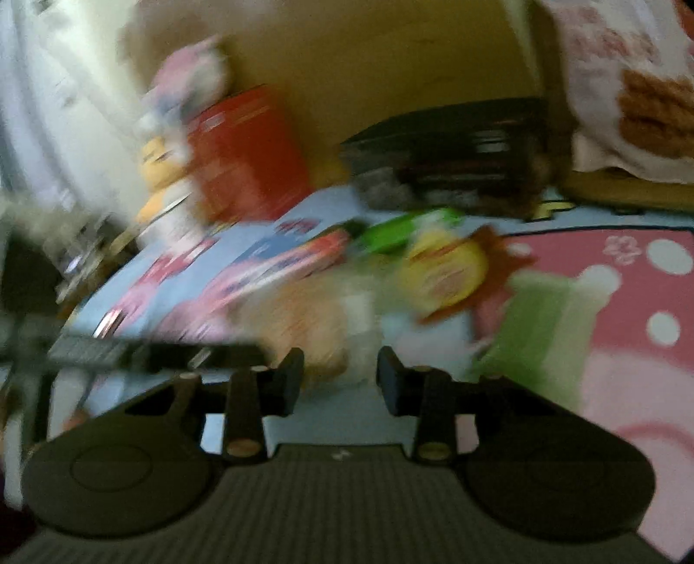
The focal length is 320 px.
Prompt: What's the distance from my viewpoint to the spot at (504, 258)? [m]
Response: That's 0.194 meters.

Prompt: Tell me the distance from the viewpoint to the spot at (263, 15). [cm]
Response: About 36.2 centimeters from the camera.

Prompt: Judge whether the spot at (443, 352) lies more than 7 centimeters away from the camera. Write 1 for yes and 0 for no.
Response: 1

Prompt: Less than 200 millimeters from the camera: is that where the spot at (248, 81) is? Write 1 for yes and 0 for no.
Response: 0

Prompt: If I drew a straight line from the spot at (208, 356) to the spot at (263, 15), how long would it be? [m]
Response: 0.491 meters

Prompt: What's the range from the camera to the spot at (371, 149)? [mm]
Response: Depth: 308 millimeters.

